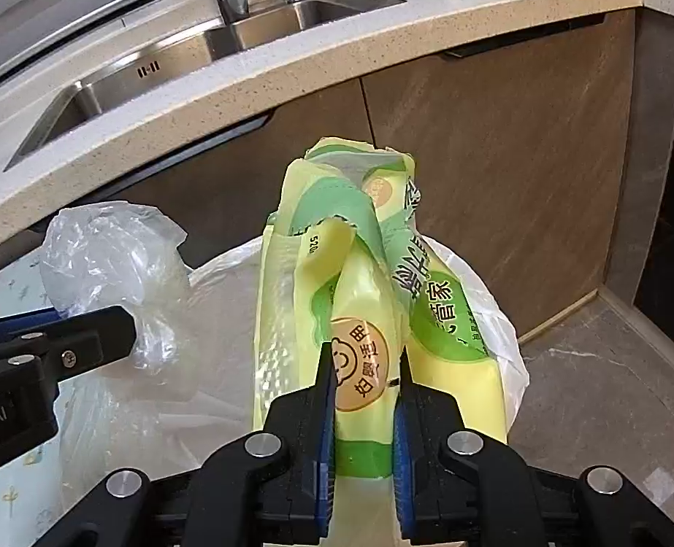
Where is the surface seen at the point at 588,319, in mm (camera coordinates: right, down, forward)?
(618, 123, 996)

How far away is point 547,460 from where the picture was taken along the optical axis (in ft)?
2.628

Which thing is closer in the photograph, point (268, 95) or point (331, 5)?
point (268, 95)

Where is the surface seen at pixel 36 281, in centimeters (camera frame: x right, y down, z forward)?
(-29.2, 1.2, 36.9)

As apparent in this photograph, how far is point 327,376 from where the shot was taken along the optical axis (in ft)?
0.337

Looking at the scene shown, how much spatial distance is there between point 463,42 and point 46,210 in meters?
0.499

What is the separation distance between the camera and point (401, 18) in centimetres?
44.7

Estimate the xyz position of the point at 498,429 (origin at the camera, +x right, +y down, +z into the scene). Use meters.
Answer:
(0.047, 0.047, 0.122)

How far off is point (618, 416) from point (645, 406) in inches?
2.80

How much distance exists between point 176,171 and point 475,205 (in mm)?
427

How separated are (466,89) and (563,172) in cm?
27.8

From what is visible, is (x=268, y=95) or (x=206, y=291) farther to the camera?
(x=268, y=95)

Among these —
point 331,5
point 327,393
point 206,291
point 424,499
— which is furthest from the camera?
point 331,5

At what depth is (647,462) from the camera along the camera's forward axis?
715 millimetres

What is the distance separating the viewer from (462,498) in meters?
0.070

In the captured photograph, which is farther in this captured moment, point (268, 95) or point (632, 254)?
point (632, 254)

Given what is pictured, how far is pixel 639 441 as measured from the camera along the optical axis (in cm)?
75.2

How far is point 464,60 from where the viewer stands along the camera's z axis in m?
0.493

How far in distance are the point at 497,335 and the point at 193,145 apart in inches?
13.65

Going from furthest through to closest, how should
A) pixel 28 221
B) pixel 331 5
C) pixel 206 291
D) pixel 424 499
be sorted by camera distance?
pixel 331 5 → pixel 28 221 → pixel 206 291 → pixel 424 499

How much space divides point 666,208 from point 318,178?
0.843 m

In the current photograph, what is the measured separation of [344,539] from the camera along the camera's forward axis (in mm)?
111

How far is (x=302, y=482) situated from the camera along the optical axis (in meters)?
0.074
